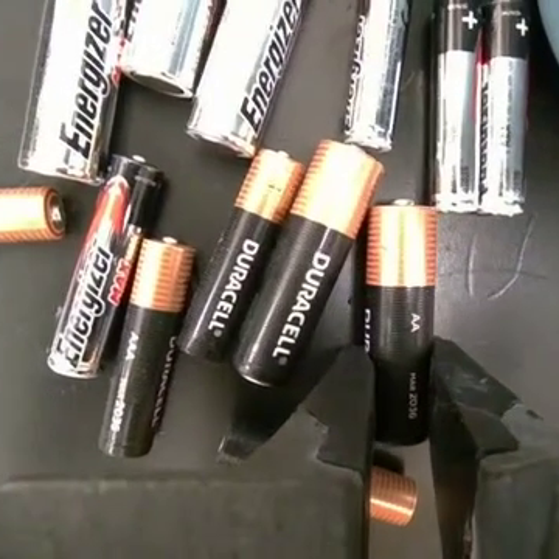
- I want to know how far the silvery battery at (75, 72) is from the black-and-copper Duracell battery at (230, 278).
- ~1.9 inches
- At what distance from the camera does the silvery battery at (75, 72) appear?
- ~3.6 inches
